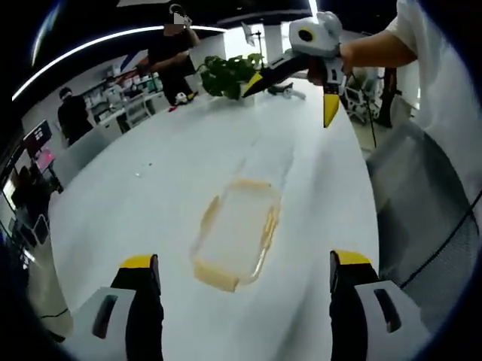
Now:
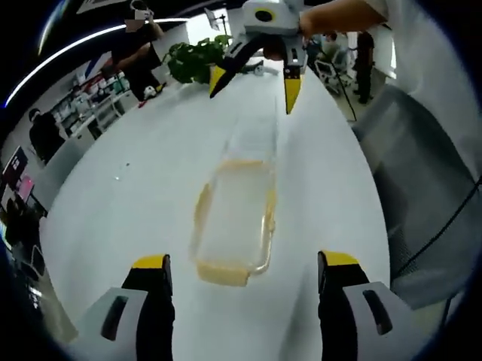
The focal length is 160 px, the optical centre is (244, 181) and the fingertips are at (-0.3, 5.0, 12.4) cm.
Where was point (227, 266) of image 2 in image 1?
[221, 270]
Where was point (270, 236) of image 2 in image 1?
[264, 252]
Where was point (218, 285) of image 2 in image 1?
[210, 286]
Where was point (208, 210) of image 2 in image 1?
[215, 219]
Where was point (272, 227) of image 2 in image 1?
[267, 244]
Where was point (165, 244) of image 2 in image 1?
[170, 241]
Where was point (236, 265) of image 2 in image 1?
[229, 271]
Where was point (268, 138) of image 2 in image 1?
[282, 163]
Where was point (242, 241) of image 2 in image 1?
[239, 251]
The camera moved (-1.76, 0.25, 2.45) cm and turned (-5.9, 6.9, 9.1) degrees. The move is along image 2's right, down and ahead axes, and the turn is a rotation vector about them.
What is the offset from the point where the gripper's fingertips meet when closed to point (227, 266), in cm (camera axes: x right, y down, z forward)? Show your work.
In image 1: (221, 270)
Lens distortion: large, but it has little effect on this depth
Corrected for the turn = (221, 270) rotated by (5.9, -6.9, -9.1) degrees = (215, 255)
Disparity in x = 215 - 227 = -12 px
Pixels from centre = 215 - 244 = -29 px
Depth = (focal length * move right - pixels from centre * move ahead) / disparity = (160 * (-1.76) - (-29) * 2.45) / (-12) = (-281.6 - (-71.05)) / (-12) = -210.55 / (-12) = 17.5 cm
Right of the camera ≈ -2.2 cm
Down from the camera ≈ 10.5 cm
From the fingertips = (right, down, depth) - fingertips = (-2.2, 10.5, 17.5) - (-0.3, 5.0, 12.4) = (-1.9, 5.5, 5.1) cm
Between the fingers? no
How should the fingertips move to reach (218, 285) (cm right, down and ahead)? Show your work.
In image 1: (210, 286)
Lens distortion: too large to triangulate
Estimated depth ≈ 16.7 cm
Right of the camera ≈ -3.4 cm
Down from the camera ≈ 13.0 cm
From the fingertips = (right, down, depth) - fingertips = (-3.4, 13.0, 16.7) - (-0.3, 5.0, 12.4) = (-3.1, 8.0, 4.3) cm
Between the fingers? no
